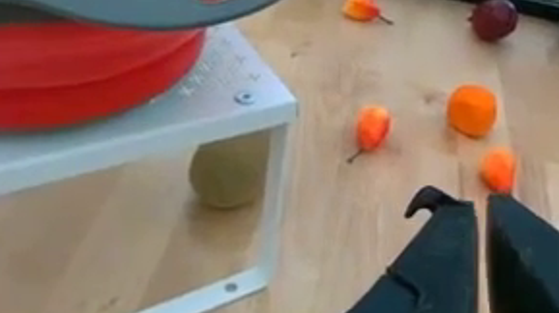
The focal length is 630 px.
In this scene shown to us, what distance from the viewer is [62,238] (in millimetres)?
405

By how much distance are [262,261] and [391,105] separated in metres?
0.213

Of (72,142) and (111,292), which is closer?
(72,142)

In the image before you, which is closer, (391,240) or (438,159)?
(391,240)

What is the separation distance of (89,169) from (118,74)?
4.4 cm

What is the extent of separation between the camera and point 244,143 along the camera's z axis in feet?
1.369

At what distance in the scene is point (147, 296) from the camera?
14.83 inches

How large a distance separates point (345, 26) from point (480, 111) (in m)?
0.194

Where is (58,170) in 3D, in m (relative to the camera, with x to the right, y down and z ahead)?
(-0.081, 0.005, 0.261)

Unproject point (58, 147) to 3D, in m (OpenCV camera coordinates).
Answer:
(-0.081, -0.004, 0.259)

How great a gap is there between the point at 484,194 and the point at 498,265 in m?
0.396

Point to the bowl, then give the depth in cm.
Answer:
(24, 43), 20.8 cm

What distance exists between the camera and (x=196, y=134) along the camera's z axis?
0.282m

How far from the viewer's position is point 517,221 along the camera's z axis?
0.088m

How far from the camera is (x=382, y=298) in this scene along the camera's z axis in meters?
0.069

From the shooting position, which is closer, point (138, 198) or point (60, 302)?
point (60, 302)

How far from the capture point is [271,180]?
0.341 m

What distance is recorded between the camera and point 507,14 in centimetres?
62.3
